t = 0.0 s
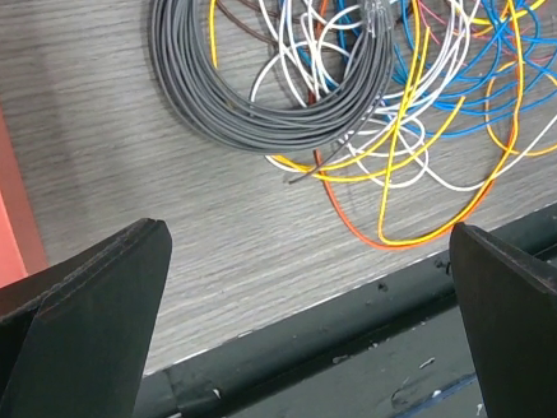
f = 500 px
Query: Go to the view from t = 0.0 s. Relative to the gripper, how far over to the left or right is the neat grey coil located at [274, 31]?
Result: Probably 1.8 centimetres to the left.
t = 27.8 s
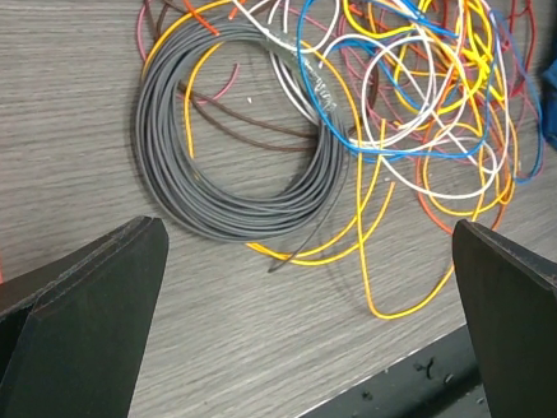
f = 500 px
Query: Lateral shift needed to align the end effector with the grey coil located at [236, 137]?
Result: 4.0 centimetres to the left, approximately.
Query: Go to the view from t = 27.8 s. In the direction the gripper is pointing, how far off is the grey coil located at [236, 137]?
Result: I'd say 10.5 centimetres.
